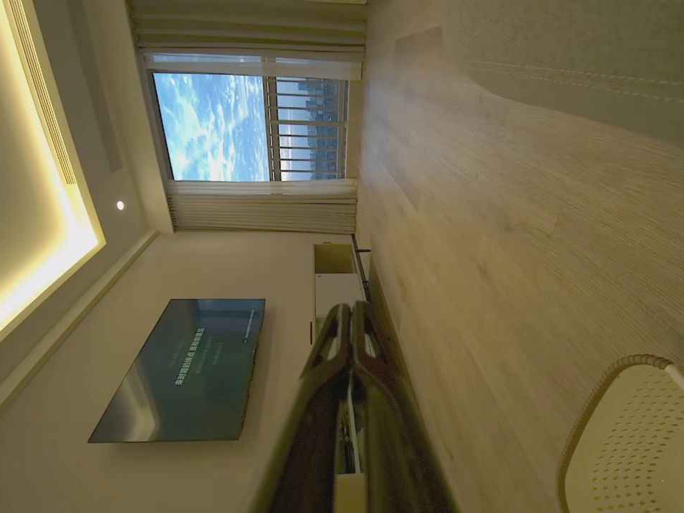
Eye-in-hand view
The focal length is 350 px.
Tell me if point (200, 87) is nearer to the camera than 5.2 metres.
Yep
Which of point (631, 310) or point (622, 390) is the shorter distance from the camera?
Of point (631, 310) and point (622, 390), the lower depth value goes to point (622, 390).
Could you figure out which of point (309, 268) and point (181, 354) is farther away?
Checking point (309, 268) against point (181, 354), the farther from the camera turns out to be point (309, 268).
